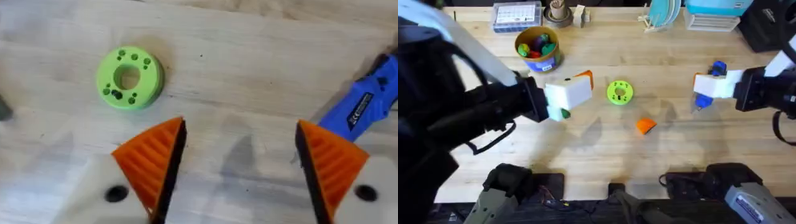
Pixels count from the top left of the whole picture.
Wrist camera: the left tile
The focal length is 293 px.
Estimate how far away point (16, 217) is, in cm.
40.8
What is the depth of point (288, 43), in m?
0.402
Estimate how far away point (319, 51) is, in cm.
39.6
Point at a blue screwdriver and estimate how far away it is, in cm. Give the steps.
Position in the image: (379, 91)
Edge pixels: (367, 73), (396, 99)
Apparent size = √((396 − 367)² + (99 − 73)²) = 39 px
Physical size ≈ 4.6 cm
Depth = focal length × physical size ÷ apparent size = 293 × 4.6 ÷ 39 = 34.6 cm
